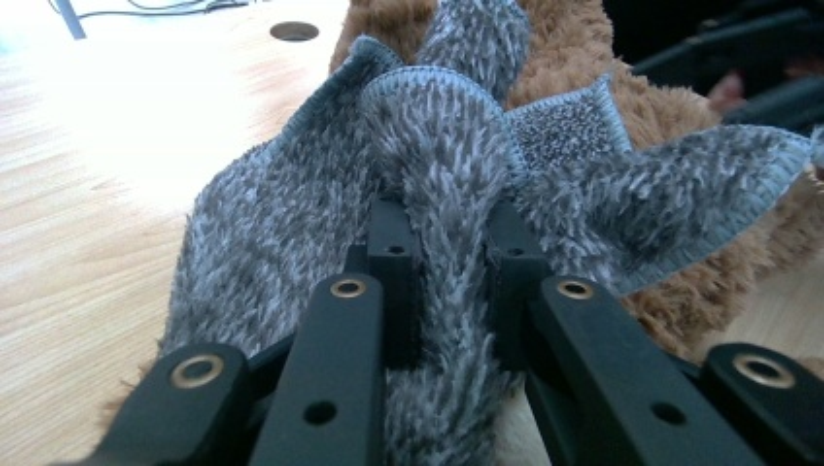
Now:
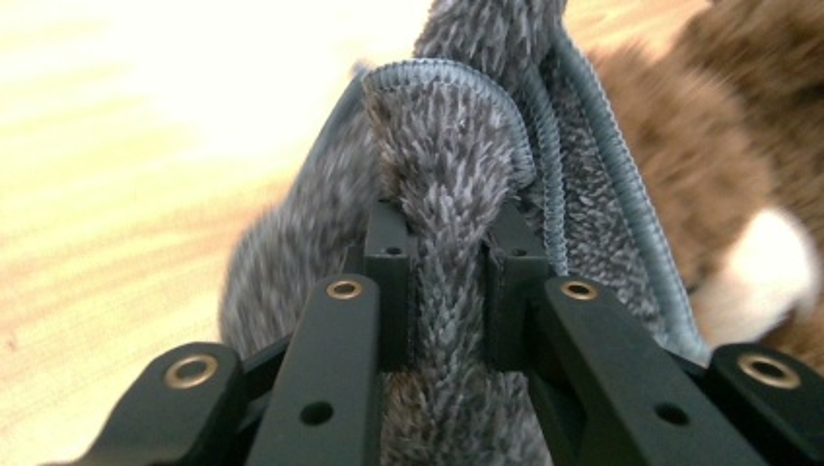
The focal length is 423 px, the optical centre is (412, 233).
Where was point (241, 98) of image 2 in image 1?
[73, 175]
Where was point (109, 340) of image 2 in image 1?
out of view
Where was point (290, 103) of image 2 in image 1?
[125, 174]
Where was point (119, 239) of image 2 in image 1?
out of view
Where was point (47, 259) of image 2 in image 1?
out of view
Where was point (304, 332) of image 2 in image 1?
on the gripper
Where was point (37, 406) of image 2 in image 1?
out of view
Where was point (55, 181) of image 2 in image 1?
out of view
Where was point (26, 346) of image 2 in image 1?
out of view
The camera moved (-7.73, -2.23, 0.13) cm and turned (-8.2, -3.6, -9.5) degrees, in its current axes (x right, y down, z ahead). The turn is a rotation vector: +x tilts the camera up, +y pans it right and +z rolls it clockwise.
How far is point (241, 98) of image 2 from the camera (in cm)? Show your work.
In image 1: (73, 175)
Lens distortion: small
With the camera's turn undone = (73, 175) rotated by (8.2, 3.6, 9.5) degrees = (121, 63)
Shift in x = 121 − 241 = -120 px
Pixels from centre = 121 − 412 = -291 px
Depth = (focal length × move right − pixels from centre × move ahead) ÷ shift = (423 × (-7.73) − (-291) × 0.13) ÷ (-120) = (-3269.79 − (-37.83)) ÷ (-120) = -3231.96 ÷ (-120) = 26.9 cm
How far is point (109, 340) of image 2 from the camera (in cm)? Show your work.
In image 1: out of view, so can't triangulate
Depth by eye ≈ 17.6 cm
